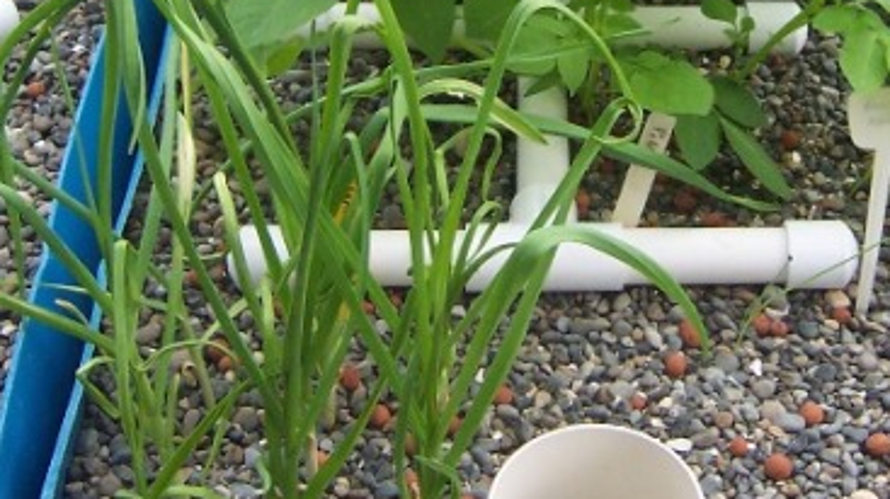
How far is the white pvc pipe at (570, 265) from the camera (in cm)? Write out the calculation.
Edge pixels: (244, 261), (859, 257)
True size ≈ 37.2 cm
Size in the image = √((859 − 244)² + (261 − 257)²) = 615 px
Focal length ≈ 1830 px
Distance = focal length × true size ÷ size in the image = 1830 × 37.2 ÷ 615 = 110.7 cm
